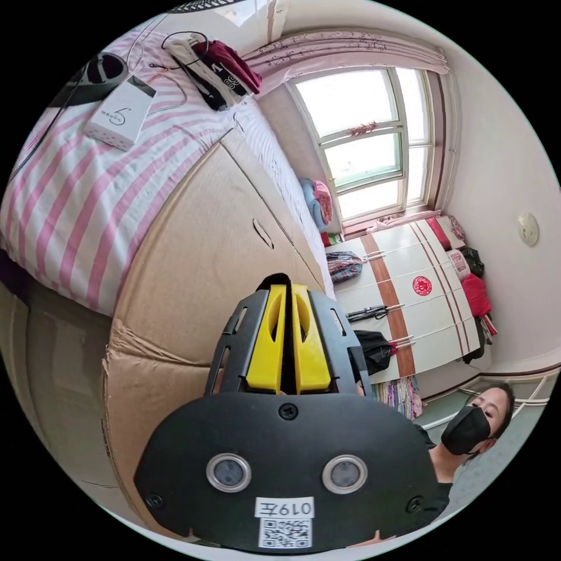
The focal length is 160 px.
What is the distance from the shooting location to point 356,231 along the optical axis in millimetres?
3978

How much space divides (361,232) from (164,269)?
4.536 m

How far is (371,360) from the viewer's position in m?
2.371

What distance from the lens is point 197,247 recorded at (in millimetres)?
264

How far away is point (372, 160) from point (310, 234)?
2.747 metres

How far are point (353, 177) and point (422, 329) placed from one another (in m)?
3.467

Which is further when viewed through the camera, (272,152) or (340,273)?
(340,273)

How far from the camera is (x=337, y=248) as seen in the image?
385.6 cm

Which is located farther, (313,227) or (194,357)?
(313,227)

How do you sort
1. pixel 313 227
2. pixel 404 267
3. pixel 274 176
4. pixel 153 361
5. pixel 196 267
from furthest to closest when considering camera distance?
pixel 404 267 → pixel 313 227 → pixel 274 176 → pixel 196 267 → pixel 153 361

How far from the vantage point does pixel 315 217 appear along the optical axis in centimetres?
267.8

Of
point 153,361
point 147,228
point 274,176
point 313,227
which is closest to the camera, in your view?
point 153,361

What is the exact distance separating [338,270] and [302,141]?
8.337 feet

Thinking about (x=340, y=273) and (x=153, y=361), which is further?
(x=340, y=273)

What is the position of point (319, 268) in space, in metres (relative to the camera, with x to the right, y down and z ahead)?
(0.345, -0.158, 1.529)

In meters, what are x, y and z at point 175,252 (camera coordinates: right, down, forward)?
(-0.164, -0.050, 0.219)

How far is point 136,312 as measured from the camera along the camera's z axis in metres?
0.145

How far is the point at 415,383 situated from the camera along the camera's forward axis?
2.250m

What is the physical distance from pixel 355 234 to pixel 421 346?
3.047m

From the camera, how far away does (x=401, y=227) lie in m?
3.272

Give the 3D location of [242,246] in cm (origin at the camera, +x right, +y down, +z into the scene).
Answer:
(-10.1, -9.8, 40.2)

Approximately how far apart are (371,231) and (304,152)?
2.536 metres

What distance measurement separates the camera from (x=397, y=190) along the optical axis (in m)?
3.187
